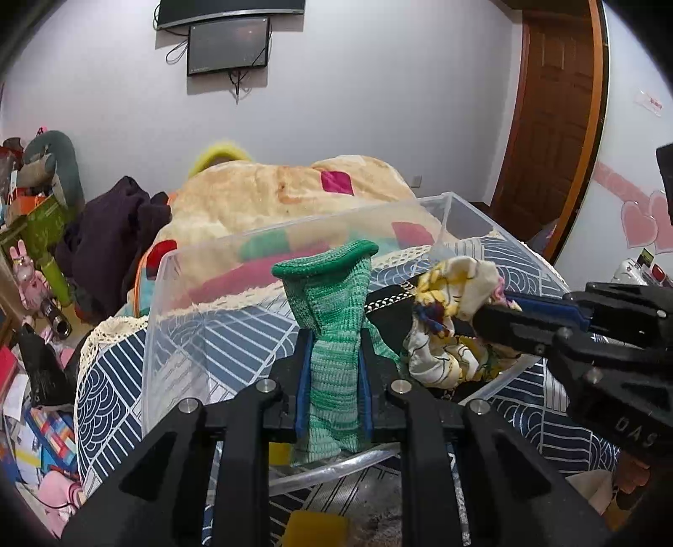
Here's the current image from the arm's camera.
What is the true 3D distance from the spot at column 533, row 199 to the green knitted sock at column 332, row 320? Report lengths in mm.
They're about 2180 mm apart.
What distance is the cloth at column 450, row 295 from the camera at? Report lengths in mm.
It's 102 mm away.
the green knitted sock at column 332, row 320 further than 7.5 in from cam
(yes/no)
no
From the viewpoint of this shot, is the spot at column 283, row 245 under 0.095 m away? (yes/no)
no
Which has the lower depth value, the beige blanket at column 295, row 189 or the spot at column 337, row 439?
The spot at column 337, row 439 is in front.
